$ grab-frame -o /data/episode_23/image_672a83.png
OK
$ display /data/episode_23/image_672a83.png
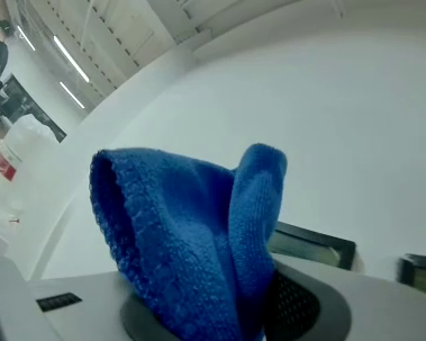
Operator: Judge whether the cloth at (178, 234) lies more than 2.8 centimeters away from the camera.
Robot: Yes.
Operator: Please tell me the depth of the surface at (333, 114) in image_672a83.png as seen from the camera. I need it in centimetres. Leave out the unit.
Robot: 18.4
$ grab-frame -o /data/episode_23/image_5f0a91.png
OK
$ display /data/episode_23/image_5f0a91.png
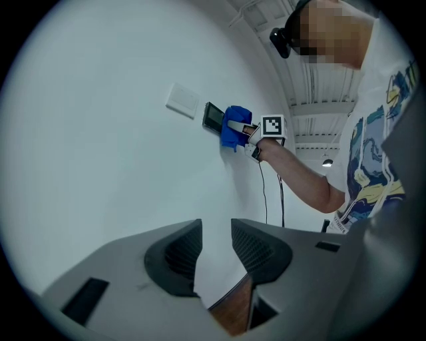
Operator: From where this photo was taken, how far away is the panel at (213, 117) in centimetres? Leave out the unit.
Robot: 32.1
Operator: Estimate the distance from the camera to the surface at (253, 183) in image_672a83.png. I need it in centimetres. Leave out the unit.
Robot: 8.1
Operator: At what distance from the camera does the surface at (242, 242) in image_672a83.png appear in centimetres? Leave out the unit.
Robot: 7.2
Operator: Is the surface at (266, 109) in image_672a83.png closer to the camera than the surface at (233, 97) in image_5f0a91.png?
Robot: Yes.
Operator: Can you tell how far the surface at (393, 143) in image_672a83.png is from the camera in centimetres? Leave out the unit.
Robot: 11.2
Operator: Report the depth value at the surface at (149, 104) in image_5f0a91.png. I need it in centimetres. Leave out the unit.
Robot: 19.8
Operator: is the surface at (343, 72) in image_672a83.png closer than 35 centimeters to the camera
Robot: Yes.
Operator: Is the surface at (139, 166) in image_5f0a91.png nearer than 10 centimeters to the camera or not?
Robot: No.
